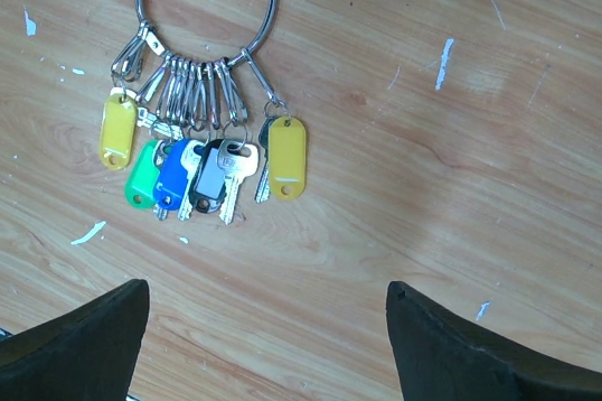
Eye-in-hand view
Operator: Would the blue-tagged key located at (x=171, y=184) be to the right of the fingers in this picture?
Robot: no
Operator: If the gripper wants to steer clear of the green key located at (x=144, y=175), which way should it move laterally?
Robot: right
